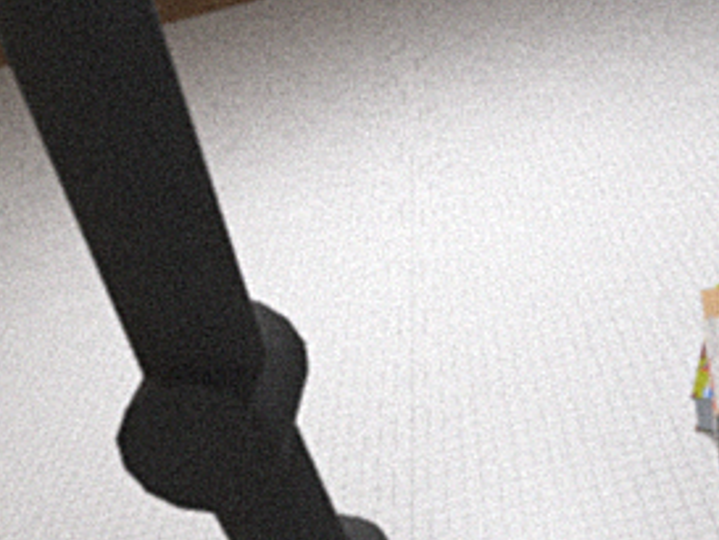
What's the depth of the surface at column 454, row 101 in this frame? Roughly 140.0 centimeters
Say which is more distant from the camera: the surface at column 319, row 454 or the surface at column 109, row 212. The surface at column 319, row 454
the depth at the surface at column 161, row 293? Roughly 41.7 centimeters
